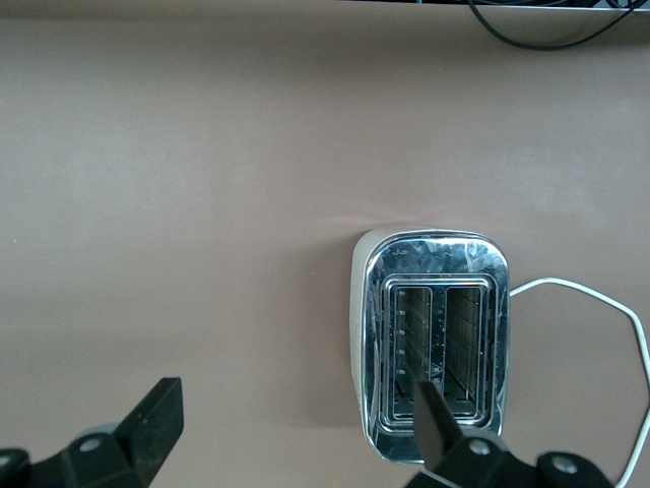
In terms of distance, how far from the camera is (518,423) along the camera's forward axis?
600 mm

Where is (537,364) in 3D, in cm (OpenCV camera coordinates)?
(32.0, 18.0, 59.3)

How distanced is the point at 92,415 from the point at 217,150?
0.439 metres

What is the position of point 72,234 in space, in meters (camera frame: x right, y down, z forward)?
(-0.371, -0.017, 0.567)

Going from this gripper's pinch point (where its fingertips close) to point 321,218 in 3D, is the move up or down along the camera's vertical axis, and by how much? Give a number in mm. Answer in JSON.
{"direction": "up", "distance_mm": 100}

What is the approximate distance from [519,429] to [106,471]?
2.156 feet

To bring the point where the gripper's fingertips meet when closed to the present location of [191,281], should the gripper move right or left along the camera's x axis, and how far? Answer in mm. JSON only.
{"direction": "left", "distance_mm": 189}

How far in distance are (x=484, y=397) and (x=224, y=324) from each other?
36.3 centimetres

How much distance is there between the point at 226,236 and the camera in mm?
572

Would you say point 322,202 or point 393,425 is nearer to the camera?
point 393,425

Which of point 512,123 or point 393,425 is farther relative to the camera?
point 512,123

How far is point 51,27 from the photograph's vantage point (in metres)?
0.545

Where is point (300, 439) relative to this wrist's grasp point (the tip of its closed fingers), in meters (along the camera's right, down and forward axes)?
(-0.031, 0.236, 0.433)

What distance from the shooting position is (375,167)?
56.7 centimetres

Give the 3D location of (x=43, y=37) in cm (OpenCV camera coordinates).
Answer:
(-39.8, -29.2, 54.6)

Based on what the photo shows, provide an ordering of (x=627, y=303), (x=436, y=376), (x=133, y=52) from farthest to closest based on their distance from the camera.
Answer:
(x=627, y=303) → (x=133, y=52) → (x=436, y=376)

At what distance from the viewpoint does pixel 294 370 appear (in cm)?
58.9

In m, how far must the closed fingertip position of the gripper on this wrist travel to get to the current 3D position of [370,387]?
0.269

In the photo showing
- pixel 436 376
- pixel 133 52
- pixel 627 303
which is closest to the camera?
pixel 436 376

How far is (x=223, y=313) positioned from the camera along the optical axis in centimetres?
58.0

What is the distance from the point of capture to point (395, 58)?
556 millimetres

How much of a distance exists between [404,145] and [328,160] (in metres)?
0.112

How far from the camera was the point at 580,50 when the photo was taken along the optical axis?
22.05 inches

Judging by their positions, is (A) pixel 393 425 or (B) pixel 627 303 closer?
(A) pixel 393 425

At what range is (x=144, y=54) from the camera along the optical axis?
0.550 metres

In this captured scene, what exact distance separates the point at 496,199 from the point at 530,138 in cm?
10.1

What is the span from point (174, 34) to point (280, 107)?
0.181 m
